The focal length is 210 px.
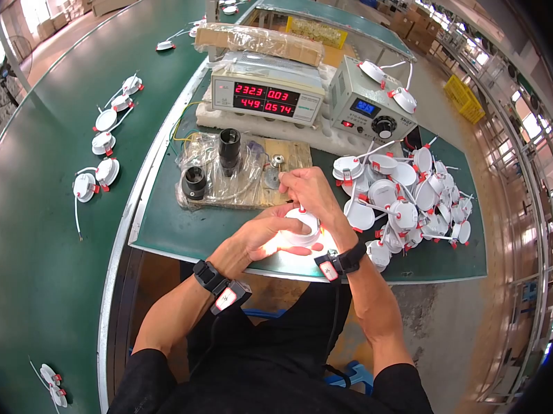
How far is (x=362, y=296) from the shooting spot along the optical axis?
0.313 meters

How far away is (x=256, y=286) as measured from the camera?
1.117m

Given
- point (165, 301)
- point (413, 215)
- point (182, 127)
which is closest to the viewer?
point (165, 301)

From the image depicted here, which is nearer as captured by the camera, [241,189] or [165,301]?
[165,301]

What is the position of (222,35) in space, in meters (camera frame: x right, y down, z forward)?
(-0.113, -0.394, 0.354)

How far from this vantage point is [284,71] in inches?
13.98

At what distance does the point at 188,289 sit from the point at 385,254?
38.7 cm

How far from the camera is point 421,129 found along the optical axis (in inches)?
25.19

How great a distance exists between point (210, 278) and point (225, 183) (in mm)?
182

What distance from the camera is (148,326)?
0.259 meters

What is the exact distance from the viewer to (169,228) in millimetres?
370

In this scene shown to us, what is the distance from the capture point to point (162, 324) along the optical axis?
0.872ft

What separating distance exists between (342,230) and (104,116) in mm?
685

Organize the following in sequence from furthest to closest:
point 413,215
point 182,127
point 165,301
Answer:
point 182,127
point 413,215
point 165,301

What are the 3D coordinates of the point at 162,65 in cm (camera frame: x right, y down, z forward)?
(-44.2, -56.7, 61.3)

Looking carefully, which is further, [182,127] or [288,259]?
[182,127]

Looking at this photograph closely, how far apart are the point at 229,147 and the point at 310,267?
0.271 meters

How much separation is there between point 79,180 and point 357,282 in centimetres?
64.2

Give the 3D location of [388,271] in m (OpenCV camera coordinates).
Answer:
(0.266, 0.152, 0.434)

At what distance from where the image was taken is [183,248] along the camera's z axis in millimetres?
362

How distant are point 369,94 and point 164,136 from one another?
0.478 meters

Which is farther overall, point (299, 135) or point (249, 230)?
point (299, 135)

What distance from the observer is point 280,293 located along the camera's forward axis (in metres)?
1.100
